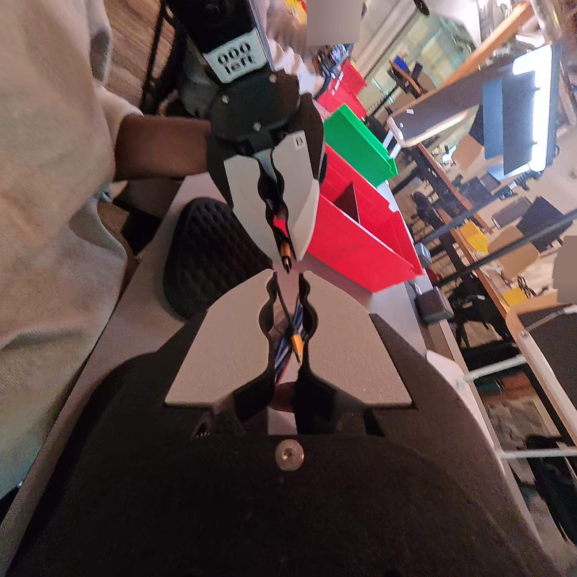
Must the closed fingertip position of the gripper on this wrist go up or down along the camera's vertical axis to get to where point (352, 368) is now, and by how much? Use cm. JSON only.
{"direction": "down", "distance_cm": 3.2}

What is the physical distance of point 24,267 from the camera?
150 millimetres

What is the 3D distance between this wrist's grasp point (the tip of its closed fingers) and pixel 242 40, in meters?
0.154

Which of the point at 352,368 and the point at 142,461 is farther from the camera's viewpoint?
the point at 352,368

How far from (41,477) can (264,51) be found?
306 mm

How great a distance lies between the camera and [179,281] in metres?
0.238

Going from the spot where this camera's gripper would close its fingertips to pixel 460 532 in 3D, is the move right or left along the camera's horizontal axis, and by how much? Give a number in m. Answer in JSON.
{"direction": "right", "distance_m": 0.029}

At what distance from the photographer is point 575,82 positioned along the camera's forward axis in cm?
376.2

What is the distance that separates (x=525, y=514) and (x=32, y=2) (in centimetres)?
84.6

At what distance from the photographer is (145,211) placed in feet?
1.120

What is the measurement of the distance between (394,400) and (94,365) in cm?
21.1

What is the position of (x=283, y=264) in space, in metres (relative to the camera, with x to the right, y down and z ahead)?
(-0.003, -0.015, 0.157)

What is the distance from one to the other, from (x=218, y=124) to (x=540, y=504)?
339.0 centimetres

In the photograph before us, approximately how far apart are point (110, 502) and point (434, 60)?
7.177 m

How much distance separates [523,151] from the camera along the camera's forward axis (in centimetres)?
64.1

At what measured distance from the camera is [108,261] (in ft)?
0.719

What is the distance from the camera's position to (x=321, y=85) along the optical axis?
0.698 m

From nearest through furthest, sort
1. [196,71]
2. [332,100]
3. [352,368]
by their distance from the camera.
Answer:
1. [352,368]
2. [196,71]
3. [332,100]

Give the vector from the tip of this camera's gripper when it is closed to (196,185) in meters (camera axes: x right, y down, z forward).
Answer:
(-0.130, -0.137, 0.197)

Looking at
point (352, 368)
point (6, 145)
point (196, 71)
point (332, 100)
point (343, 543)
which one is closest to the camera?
point (343, 543)

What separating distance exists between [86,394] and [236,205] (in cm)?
17.0

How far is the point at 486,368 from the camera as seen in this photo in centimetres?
50.0

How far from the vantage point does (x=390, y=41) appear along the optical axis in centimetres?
468.8

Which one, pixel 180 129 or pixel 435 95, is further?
pixel 435 95

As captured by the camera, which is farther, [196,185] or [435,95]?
[435,95]

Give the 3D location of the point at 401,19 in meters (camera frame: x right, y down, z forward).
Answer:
(2.105, -5.009, 4.516)

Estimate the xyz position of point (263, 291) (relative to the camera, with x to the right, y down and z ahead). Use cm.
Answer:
(-1.1, 0.2, 10.7)
